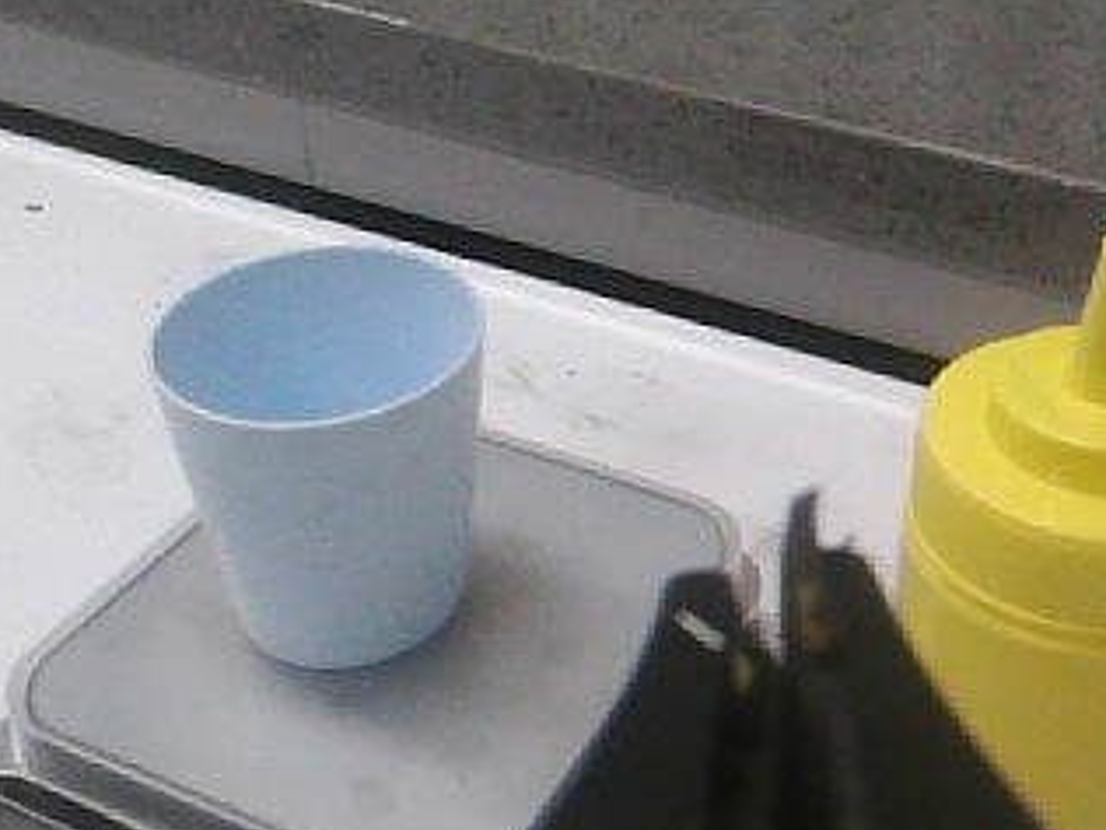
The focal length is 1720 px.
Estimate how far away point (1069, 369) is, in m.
0.307
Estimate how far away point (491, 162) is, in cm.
63.9
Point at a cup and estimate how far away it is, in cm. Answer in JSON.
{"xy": [323, 450], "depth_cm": 37.7}
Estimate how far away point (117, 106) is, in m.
0.713
